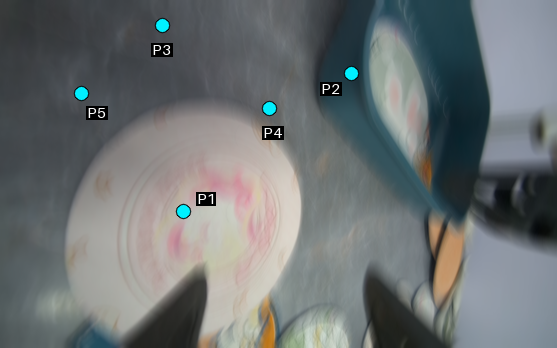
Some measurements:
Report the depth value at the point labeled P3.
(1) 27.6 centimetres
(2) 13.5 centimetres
2
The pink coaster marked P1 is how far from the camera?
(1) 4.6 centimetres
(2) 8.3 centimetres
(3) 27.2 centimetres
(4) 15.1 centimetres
4
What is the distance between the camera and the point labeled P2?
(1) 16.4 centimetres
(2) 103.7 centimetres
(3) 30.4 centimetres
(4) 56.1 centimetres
1
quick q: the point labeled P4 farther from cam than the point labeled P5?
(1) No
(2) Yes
2
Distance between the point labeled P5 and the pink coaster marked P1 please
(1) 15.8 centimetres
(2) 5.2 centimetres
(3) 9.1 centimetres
3
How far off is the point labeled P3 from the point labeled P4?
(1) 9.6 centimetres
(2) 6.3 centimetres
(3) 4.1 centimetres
1
